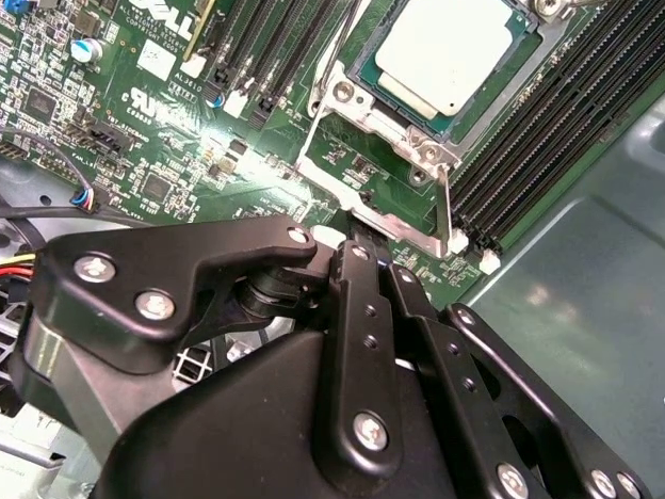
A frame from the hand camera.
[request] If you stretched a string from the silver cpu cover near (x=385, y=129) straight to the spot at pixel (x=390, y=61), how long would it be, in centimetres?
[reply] About 2.8 centimetres
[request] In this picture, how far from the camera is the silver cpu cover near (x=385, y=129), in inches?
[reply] About 7.2 inches
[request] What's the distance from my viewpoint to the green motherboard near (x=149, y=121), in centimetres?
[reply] About 18.5 centimetres
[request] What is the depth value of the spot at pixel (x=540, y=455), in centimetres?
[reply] About 9.6 centimetres
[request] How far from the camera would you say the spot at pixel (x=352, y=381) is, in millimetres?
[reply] About 73 millimetres
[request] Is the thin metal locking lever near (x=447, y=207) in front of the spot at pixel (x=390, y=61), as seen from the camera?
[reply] No
